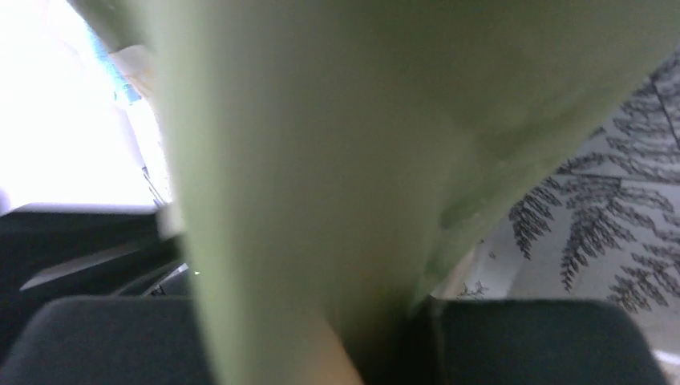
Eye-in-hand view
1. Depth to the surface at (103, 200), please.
653 millimetres
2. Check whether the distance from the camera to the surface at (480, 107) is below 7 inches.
yes
